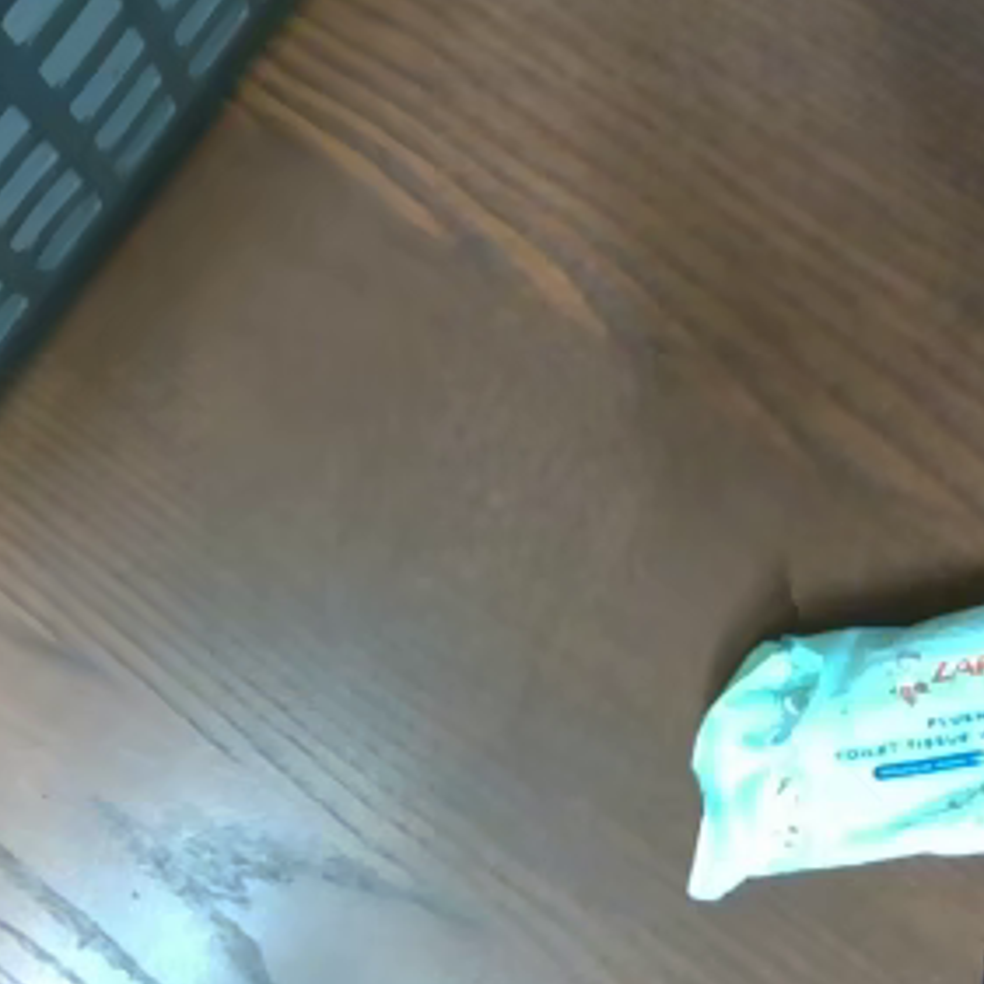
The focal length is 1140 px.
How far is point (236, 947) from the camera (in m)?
0.368
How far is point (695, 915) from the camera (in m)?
0.362
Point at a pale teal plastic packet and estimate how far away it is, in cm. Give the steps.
Position in the image: (898, 740)
Edges: (880, 630), (906, 856)
Size in the image = √((906 − 880)² + (856 − 630)²) = 227 px
True size ≈ 6.7 cm
Depth = focal length × true size / size in the image = 1140 × 6.7 / 227 = 33.6 cm
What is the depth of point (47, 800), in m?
0.374
